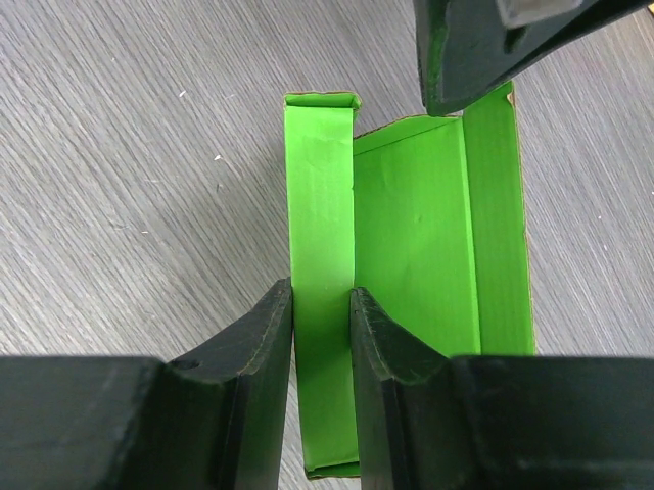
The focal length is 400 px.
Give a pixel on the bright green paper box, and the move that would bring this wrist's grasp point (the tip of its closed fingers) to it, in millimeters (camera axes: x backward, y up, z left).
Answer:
(419, 235), offset (-18, 22, -41)

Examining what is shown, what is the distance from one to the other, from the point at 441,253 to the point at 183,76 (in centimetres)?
14.8

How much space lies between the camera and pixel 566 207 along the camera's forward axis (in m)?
0.268

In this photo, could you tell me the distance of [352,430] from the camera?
0.139 meters

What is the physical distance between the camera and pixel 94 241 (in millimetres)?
181

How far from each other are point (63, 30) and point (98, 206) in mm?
81

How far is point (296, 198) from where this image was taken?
0.132 m

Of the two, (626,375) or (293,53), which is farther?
(293,53)

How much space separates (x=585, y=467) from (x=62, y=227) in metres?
0.203

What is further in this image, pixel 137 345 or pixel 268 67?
pixel 268 67

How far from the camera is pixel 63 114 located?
7.00 inches

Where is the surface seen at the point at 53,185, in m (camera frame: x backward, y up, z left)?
(-0.176, 0.026, 0.122)

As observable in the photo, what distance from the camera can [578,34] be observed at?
0.097 meters

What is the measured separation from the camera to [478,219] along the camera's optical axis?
0.506 ft

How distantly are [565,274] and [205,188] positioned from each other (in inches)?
9.25

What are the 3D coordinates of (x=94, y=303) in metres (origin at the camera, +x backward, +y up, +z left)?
(-0.180, -0.027, 0.106)

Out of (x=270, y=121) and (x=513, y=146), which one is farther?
(x=270, y=121)

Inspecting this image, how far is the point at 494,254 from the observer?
151 mm
